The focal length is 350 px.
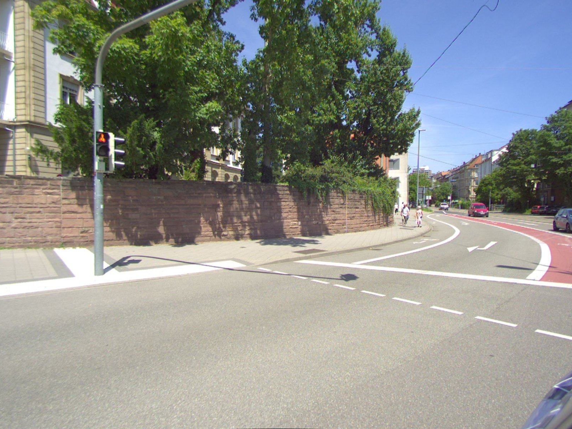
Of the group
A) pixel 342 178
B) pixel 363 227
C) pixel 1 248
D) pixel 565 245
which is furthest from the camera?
pixel 363 227

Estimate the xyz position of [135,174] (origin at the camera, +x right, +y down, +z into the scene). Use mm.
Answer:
(-5888, -1501, 13793)

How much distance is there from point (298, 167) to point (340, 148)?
891 centimetres

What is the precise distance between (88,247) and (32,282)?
4.77 meters

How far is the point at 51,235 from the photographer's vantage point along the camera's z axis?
11737mm

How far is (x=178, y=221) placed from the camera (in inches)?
528

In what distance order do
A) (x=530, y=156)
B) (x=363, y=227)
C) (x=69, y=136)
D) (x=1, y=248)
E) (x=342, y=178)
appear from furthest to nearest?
(x=530, y=156) → (x=363, y=227) → (x=342, y=178) → (x=69, y=136) → (x=1, y=248)

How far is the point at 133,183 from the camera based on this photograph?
12.6 metres

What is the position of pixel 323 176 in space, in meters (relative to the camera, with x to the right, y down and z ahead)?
(2.07, -2.05, 19.64)

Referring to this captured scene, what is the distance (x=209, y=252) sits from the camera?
38.0ft

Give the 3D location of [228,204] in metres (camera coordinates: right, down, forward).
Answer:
(-2.34, -0.38, 14.42)

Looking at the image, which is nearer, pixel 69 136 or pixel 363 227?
pixel 69 136

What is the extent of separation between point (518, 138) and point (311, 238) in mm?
67835

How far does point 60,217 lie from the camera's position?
1182 cm

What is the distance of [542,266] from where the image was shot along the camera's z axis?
921 centimetres

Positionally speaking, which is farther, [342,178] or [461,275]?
[342,178]

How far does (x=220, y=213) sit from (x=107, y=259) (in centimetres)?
513

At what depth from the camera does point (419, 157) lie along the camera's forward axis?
34188 mm

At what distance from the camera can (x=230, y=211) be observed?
47.4ft

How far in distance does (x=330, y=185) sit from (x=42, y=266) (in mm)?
12794

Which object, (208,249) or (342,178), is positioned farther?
(342,178)

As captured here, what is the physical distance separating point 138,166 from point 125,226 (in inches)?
102

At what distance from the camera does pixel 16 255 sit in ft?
33.2
